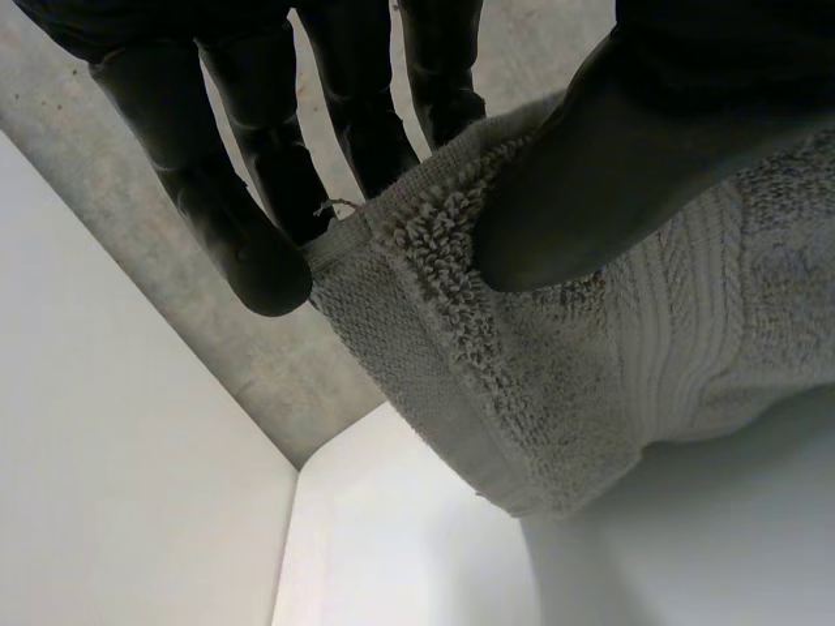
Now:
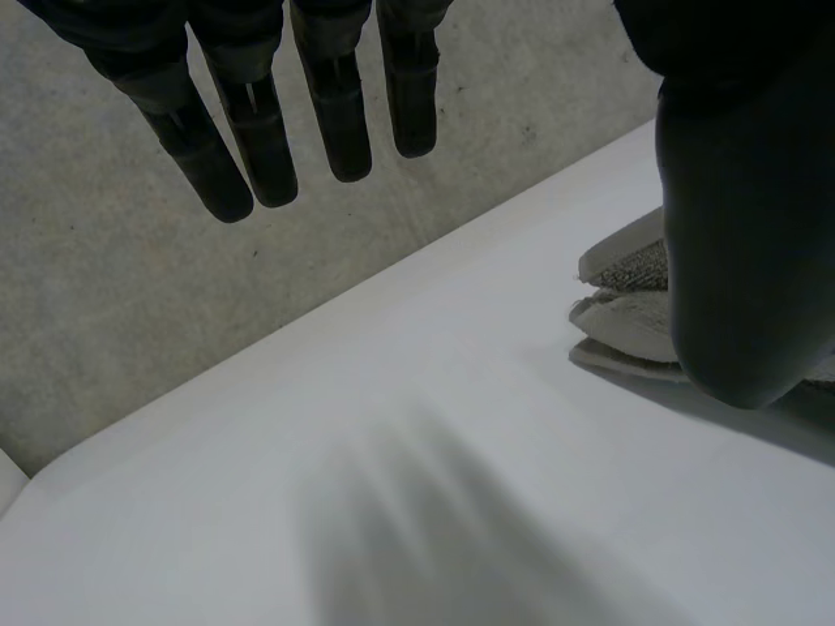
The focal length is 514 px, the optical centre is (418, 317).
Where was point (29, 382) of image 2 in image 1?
[289, 394]
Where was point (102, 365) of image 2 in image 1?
[340, 377]
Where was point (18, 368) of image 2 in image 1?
[281, 383]
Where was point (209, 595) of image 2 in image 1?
[526, 583]
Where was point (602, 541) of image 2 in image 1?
out of view
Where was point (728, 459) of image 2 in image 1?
out of view
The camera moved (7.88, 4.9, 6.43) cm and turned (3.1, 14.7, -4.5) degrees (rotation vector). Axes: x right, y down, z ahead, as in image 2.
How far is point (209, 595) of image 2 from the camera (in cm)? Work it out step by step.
Match in image 1: (526, 583)
Lens distortion: small
Without the rotation = (526, 583) rotated by (-3.1, -14.7, 4.5) degrees = (371, 618)
Disparity in x = 371 − 209 = 162 px
Pixels from centre = 371 − 418 = -47 px
Depth = (focal length × move right − pixels from centre × move ahead) ÷ disparity = (514 × 7.88 − (-47) × 6.43) ÷ 162 = (4050.32 − (-302.21)) ÷ 162 = 4352.53 ÷ 162 = 26.9 cm
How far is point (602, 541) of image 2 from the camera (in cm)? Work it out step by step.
Match in image 1: out of view, so can't triangulate
Depth by eye ≈ 19.7 cm
